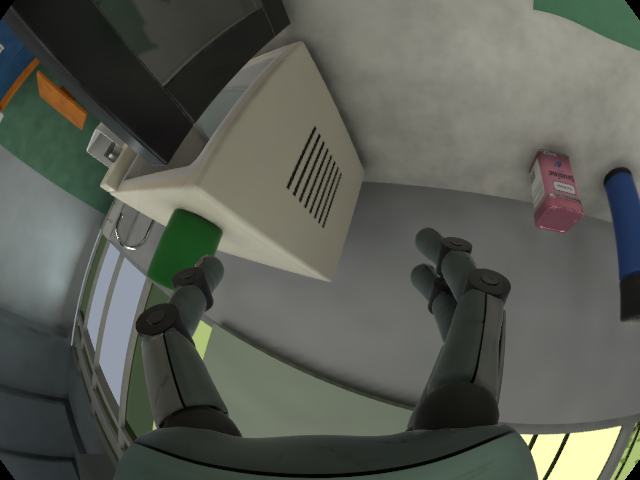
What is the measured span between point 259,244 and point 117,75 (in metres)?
0.254

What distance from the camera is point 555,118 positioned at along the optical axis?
185 millimetres

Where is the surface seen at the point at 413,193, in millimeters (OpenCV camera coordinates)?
(260, -129, 606)

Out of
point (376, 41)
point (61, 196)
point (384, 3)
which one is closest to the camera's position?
point (384, 3)

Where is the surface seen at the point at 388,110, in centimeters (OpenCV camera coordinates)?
(11.4, -21.5, 33.6)

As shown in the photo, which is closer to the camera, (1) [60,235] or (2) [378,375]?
(2) [378,375]

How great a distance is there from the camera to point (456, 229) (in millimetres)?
520

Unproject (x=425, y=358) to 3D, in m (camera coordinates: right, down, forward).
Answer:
(0.235, 0.264, 0.438)

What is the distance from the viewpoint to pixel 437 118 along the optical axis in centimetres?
31.1

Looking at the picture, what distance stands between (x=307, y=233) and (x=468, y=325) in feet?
0.955

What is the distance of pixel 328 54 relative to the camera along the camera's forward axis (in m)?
0.266

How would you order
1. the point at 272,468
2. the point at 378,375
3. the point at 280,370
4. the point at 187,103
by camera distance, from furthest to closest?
the point at 280,370, the point at 378,375, the point at 187,103, the point at 272,468

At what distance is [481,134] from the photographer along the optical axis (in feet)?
0.972

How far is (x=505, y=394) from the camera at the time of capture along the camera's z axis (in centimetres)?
32.0

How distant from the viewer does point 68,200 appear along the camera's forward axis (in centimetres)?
155.6

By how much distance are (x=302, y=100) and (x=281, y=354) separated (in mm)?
586

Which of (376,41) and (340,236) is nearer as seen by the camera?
(376,41)

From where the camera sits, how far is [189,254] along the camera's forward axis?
0.242m

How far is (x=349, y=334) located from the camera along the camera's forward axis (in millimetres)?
531

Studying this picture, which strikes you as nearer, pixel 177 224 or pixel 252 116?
pixel 252 116

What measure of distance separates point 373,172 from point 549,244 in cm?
50.6

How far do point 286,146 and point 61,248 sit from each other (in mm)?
3272

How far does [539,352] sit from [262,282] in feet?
2.563
